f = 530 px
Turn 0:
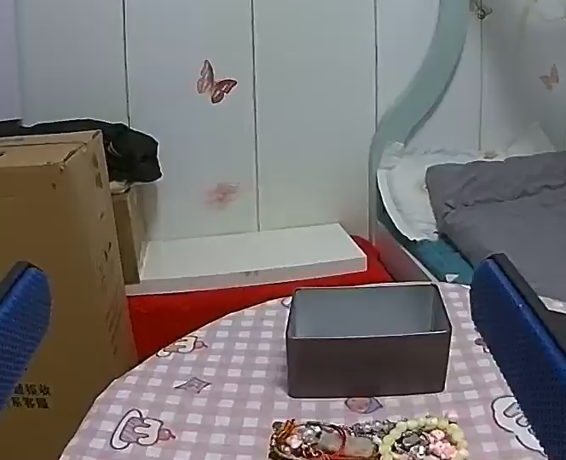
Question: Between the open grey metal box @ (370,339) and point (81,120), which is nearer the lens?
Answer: The open grey metal box @ (370,339) sits closer.

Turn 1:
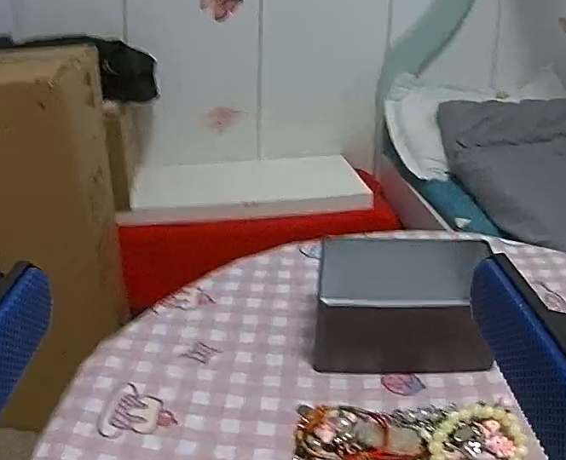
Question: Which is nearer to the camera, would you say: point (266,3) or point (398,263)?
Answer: Should be point (398,263).

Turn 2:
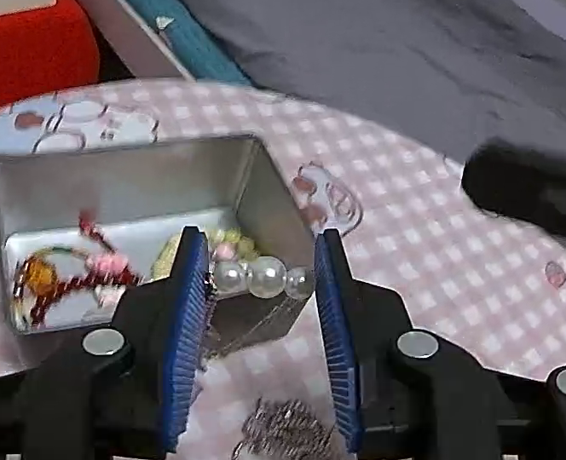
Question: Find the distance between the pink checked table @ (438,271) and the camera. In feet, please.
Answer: Roughly 1.1 ft.

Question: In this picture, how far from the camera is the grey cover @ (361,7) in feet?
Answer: It's about 3.4 ft away.

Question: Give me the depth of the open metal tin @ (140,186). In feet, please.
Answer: Its depth is about 0.9 ft.

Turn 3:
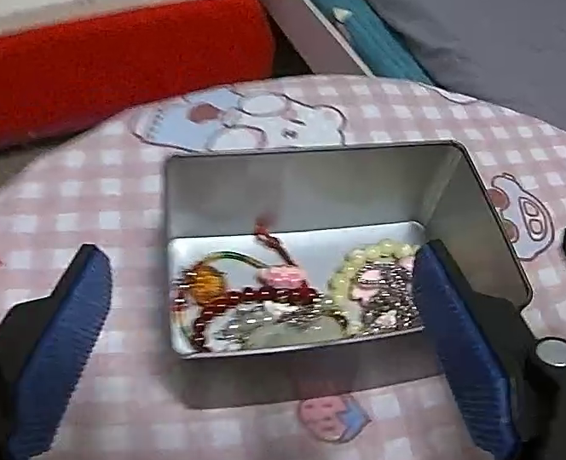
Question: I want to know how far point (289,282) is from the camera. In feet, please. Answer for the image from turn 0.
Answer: 4.8 ft or so.

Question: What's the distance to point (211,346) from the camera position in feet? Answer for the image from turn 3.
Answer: I'd estimate 0.8 ft.

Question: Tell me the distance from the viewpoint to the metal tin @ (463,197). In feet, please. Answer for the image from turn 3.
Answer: The camera is 0.8 ft from the metal tin @ (463,197).

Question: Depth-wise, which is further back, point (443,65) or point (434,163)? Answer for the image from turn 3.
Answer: My answer is point (443,65).

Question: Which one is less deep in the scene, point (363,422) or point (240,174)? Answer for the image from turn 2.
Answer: Point (363,422) is the nearer one.

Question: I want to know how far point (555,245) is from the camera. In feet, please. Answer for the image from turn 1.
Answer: It's 3.1 ft away.

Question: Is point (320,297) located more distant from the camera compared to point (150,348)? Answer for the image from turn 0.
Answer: no

